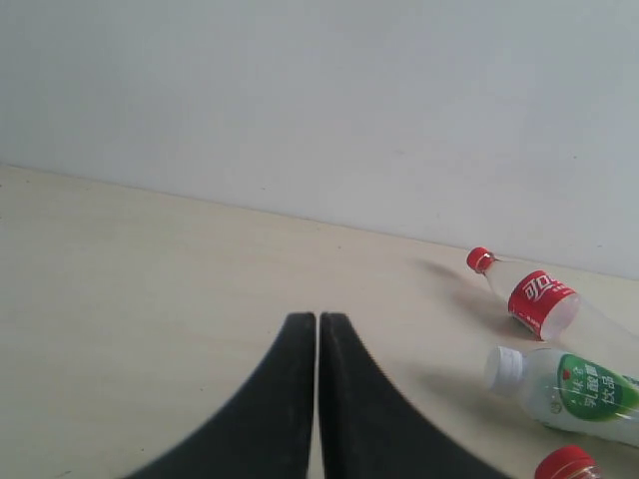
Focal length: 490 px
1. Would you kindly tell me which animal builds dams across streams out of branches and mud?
The beaver
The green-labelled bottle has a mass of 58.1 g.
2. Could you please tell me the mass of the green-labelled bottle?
The green-labelled bottle has a mass of 58.1 g.
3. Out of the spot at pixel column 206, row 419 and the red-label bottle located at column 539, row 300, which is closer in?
The spot at pixel column 206, row 419 is closer to the camera.
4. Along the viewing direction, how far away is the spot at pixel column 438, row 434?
The spot at pixel column 438, row 434 sits about 7.0 centimetres away.
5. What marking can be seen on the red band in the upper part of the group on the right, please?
White cursive lettering
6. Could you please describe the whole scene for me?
A pale, light wood-coloured surface stretches out in front of a plain, light grey wall. A few items, including clear bottles with coloured labels, lie along the right side, while most of the surface is empty. The dark fingers of a gripper reach in from the bottom edge.
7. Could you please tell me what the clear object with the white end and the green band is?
It is a plastic bottle lying on its side.
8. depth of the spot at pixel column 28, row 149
It's about 64.8 centimetres away.
